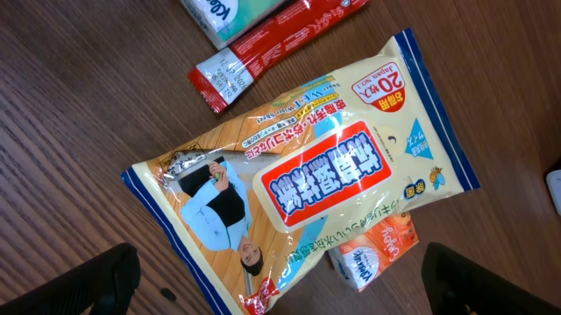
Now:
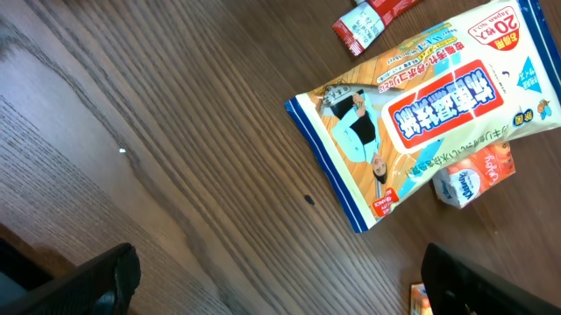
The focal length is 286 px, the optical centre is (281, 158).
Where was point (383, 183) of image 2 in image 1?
[256, 274]
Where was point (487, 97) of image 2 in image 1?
[373, 167]
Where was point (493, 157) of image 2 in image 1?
[391, 229]
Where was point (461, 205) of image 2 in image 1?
[359, 288]
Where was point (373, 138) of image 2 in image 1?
[242, 217]
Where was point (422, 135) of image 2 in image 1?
[303, 210]
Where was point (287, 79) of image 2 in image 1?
[125, 141]
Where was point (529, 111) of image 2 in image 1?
[421, 182]
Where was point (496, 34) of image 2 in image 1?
[380, 93]
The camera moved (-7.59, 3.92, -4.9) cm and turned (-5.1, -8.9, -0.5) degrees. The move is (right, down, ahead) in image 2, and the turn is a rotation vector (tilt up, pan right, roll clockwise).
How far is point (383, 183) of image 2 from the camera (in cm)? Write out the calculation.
In image 1: (256, 274)
Lens distortion: small
Without the rotation = (256, 274) rotated by (5.1, 8.9, 0.5) degrees = (300, 245)
Shift in x = 300 - 383 = -83 px
Pixels from centre = 300 - 281 = 19 px
Depth = (focal length * move right - pixels from centre * move ahead) / shift = (286 * (-7.59) - 19 * (-4.9)) / (-83) = (-2170.74 - (-93.1)) / (-83) = -2077.64 / (-83) = 25.0 cm
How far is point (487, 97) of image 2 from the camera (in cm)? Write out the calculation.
In image 1: (373, 167)
Lens distortion: small
Without the rotation = (373, 167) rotated by (5.1, 8.9, 0.5) degrees = (425, 142)
Shift in x = 425 - 487 = -62 px
Pixels from centre = 425 - 281 = 144 px
Depth = (focal length * move right - pixels from centre * move ahead) / shift = (286 * (-7.59) - 144 * (-4.9)) / (-62) = (-2170.74 - (-705.6)) / (-62) = -1465.14 / (-62) = 23.6 cm
